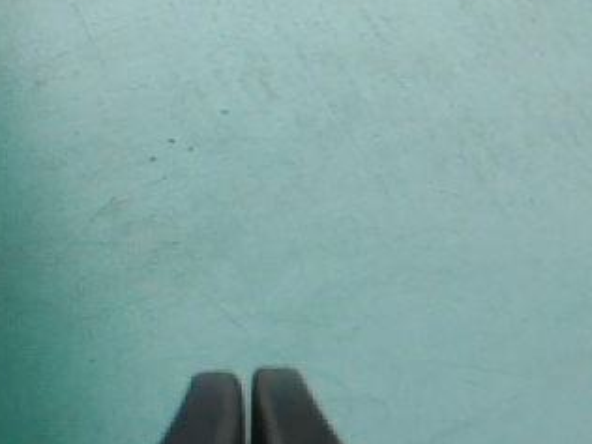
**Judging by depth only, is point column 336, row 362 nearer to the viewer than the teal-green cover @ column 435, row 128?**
Yep

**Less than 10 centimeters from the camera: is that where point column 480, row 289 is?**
Nope

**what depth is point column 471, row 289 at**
About 34.5 centimeters

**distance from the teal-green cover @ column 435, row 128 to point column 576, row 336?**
About 11.5 centimeters

